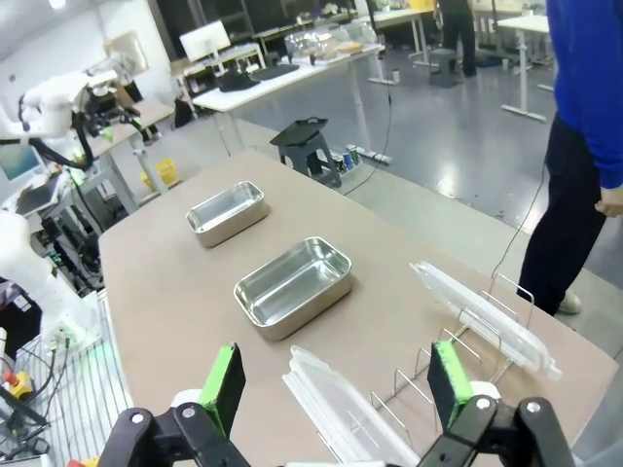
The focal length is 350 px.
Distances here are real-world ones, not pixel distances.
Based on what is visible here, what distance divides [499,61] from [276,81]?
3.459 meters

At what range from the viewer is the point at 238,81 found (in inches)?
72.25

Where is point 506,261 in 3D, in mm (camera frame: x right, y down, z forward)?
(1010, 100, 1642)

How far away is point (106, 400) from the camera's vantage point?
27.07 inches

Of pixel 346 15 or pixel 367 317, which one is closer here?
pixel 367 317

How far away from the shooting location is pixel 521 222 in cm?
181.1

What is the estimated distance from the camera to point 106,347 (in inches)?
32.39

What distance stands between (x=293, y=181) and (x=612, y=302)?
156.7cm

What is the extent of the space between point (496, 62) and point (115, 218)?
4.674 metres

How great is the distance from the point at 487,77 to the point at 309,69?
299.2cm

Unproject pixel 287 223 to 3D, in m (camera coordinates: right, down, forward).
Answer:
(-0.054, -0.042, 0.785)

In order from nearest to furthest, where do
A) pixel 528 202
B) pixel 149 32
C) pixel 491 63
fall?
pixel 528 202
pixel 491 63
pixel 149 32

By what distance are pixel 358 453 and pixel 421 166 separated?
8.143 ft

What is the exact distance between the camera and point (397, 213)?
2181 mm

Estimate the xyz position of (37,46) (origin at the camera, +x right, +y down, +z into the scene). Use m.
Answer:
(-3.886, -2.772, 3.308)

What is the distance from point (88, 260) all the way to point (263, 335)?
2.252 metres

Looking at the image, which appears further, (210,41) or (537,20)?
(210,41)

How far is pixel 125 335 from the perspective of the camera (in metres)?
0.644

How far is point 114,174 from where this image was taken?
203.0cm

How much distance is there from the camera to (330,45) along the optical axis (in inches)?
71.87

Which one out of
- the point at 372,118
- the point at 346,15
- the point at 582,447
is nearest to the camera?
the point at 582,447

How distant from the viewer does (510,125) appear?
263.8 centimetres

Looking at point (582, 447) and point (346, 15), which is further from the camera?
point (346, 15)
